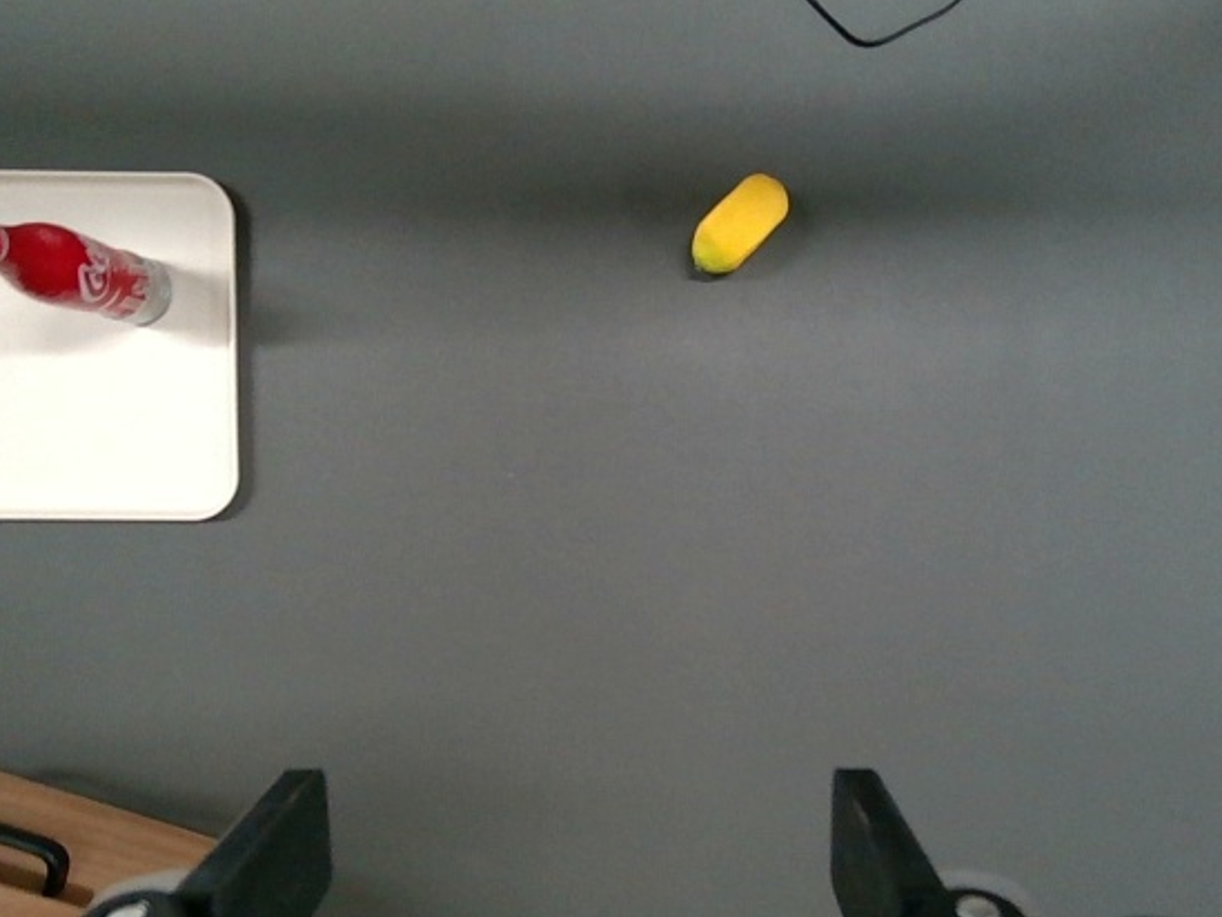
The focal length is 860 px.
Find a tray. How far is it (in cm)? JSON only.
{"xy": [43, 412], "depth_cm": 66.7}
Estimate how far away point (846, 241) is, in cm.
67.7
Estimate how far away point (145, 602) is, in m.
0.679
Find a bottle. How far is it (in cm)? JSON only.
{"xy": [58, 265], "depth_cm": 53.4}
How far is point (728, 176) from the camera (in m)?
0.672
